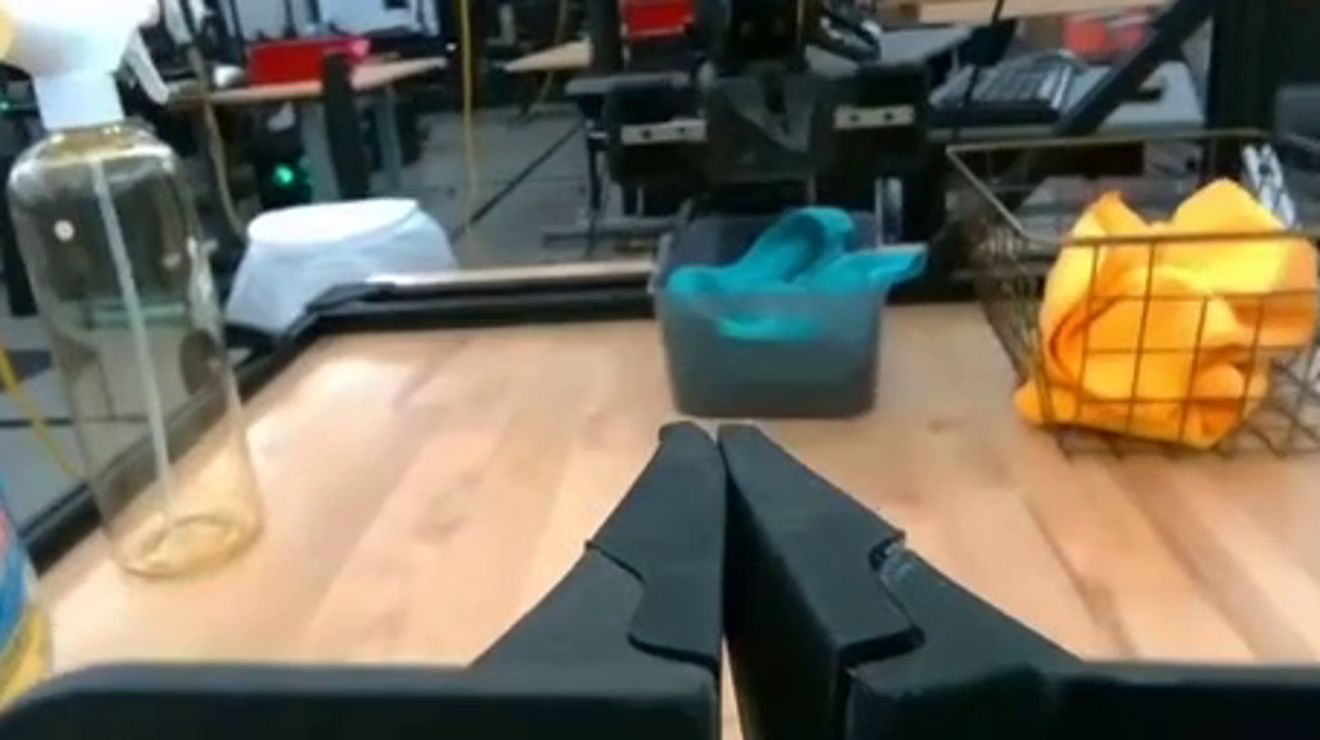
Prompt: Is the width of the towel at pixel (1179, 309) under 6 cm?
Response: No.

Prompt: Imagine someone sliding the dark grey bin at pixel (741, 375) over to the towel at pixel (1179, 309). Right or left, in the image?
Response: right

